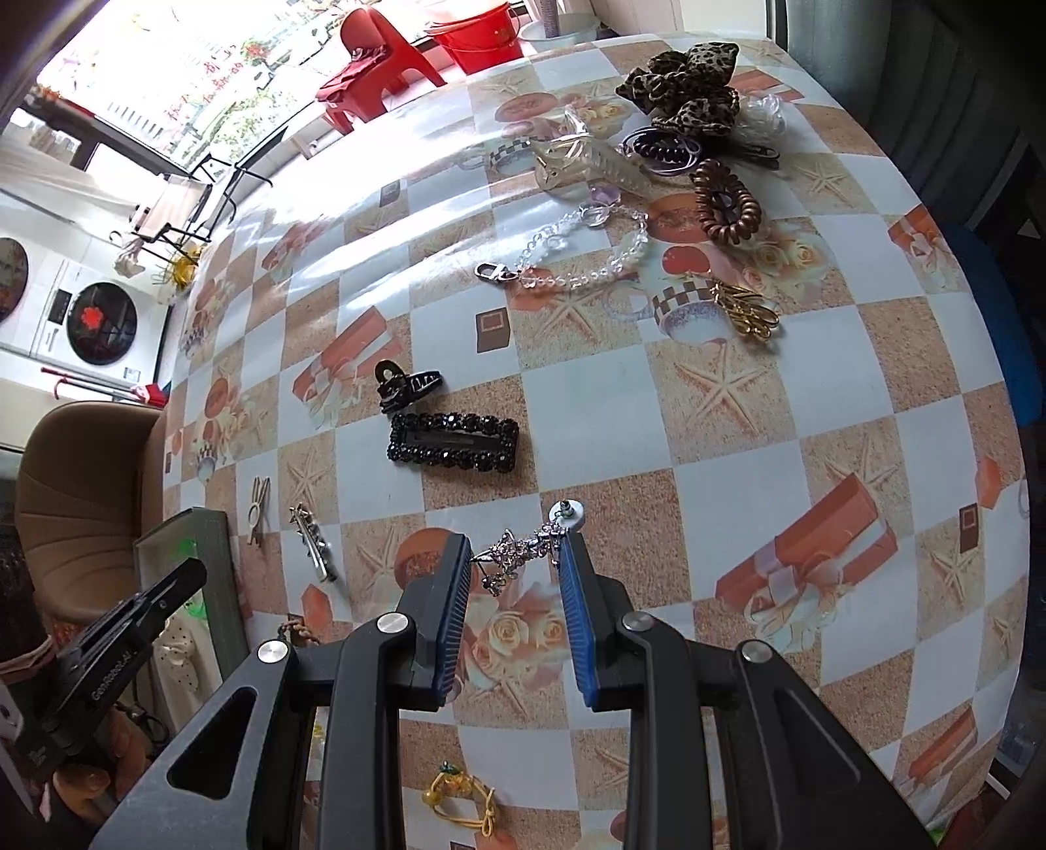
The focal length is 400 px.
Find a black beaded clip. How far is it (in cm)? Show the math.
Pixel: (397, 388)
Opposite edges: (377, 388), (442, 377)
Apparent span = sqrt((442 - 377)^2 + (388 - 377)^2) = 66 px
True span ≈ 3.8 cm
Depth = focal length * true span / apparent span = 400 * 3.8 / 66 = 23.0 cm
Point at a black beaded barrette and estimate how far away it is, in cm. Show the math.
Pixel: (466, 441)
Opposite edges: (450, 467), (456, 412)
Apparent span = sqrt((456 - 450)^2 + (467 - 412)^2) = 55 px
True span ≈ 2.9 cm
Depth = focal length * true span / apparent span = 400 * 2.9 / 55 = 21.1 cm
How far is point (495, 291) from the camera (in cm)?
22.8
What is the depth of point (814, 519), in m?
0.15
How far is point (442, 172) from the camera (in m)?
0.26
